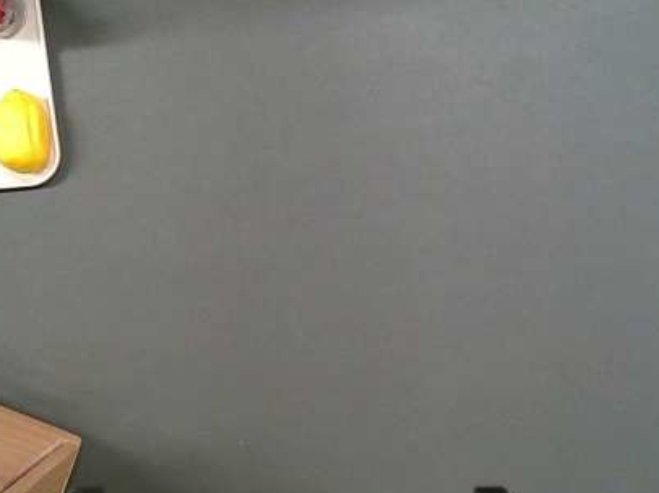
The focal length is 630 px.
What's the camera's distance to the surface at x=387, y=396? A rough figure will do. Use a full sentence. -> The depth of the surface at x=387, y=396 is 69cm.
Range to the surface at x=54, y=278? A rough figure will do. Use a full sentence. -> The surface at x=54, y=278 is at a depth of 68cm.
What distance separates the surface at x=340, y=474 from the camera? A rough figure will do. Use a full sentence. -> From where the picture was taken, the surface at x=340, y=474 is about 70cm away.
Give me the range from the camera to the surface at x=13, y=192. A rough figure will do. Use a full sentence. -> From the viewpoint of this photo, the surface at x=13, y=192 is 67cm away.
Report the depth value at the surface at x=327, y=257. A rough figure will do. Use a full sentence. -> Measured from the camera, the surface at x=327, y=257 is 68cm away.
